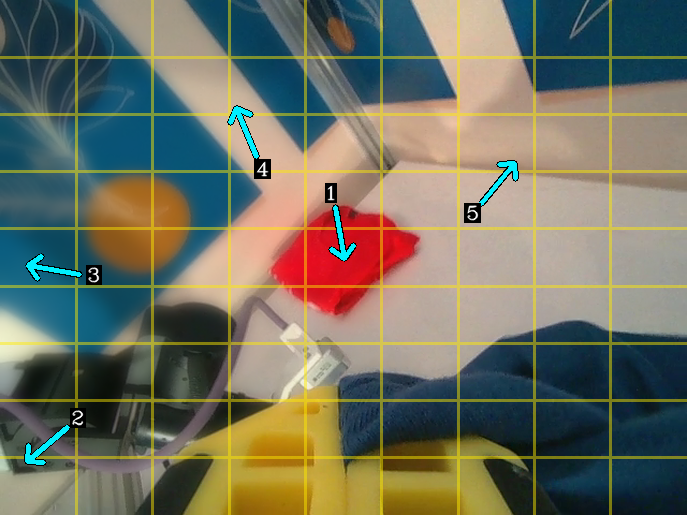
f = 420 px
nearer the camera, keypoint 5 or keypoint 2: keypoint 2
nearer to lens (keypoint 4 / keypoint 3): keypoint 3
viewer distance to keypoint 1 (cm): 65
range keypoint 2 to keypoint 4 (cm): 58
